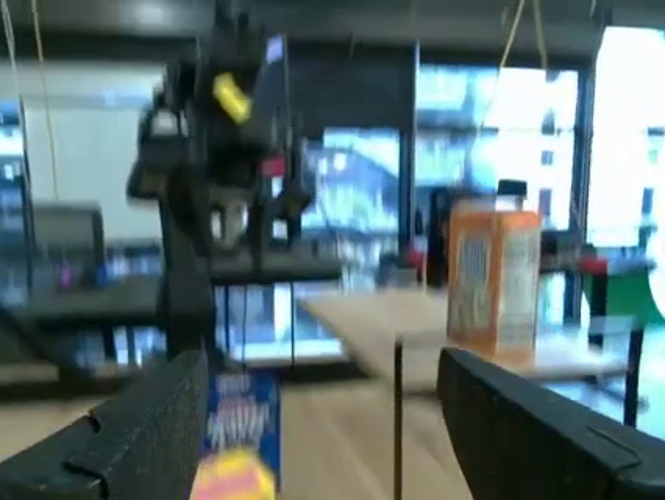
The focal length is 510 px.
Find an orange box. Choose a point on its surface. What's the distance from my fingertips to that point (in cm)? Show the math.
Where the fingertips would meet: pixel (330, 368), depth ~ 10.9 cm
Orange box: pixel (495, 232), depth ~ 41.3 cm
Forward = object depth - fingertip depth = 41.3 - 10.9 = 30.4 cm
Right of the fingertips ~ 16.5 cm
Down from the fingertips ~ -6.0 cm
Distance = sqrt(forward**2 + right**2 + down**2) = sqrt(30.4**2 + 16.5**2 + (-6.0)**2) = 35.1 cm
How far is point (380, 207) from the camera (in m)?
3.823
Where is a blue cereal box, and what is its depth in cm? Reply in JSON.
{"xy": [245, 405], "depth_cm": 43.1}
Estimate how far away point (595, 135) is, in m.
4.032
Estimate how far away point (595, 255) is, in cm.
290.9
